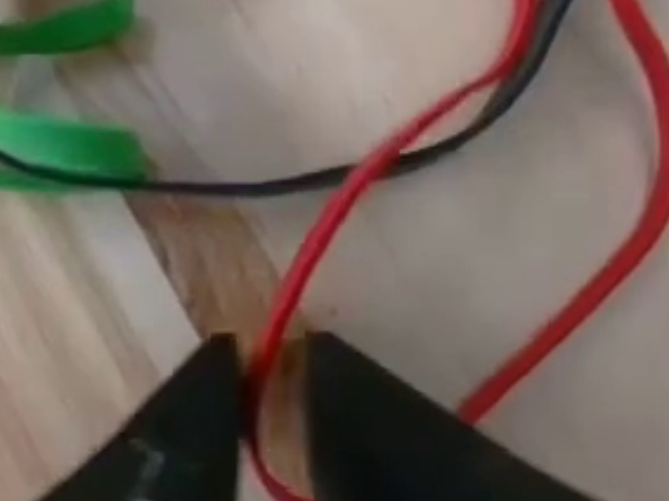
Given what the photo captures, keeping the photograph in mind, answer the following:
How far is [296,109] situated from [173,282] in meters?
0.032

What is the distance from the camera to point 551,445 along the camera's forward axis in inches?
4.58

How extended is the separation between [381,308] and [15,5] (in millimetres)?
74

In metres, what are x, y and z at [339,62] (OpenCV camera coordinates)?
(0.000, -0.029, 0.120)

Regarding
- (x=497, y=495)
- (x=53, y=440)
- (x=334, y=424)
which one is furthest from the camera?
(x=53, y=440)

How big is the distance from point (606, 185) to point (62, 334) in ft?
0.277

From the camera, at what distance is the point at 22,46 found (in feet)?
0.367

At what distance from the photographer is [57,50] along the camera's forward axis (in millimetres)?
114

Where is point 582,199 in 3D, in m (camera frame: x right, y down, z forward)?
(0.036, -0.008, 0.121)

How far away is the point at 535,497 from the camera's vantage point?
0.215 feet

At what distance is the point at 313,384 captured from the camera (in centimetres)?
9.5

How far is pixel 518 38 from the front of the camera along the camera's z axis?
122 millimetres

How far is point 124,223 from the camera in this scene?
113 mm

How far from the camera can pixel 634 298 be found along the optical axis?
120 millimetres

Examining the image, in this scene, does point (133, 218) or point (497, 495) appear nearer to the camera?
point (497, 495)

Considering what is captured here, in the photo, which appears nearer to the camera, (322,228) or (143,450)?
(143,450)

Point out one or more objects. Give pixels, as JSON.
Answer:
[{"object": "green band", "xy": [22, 10]}]
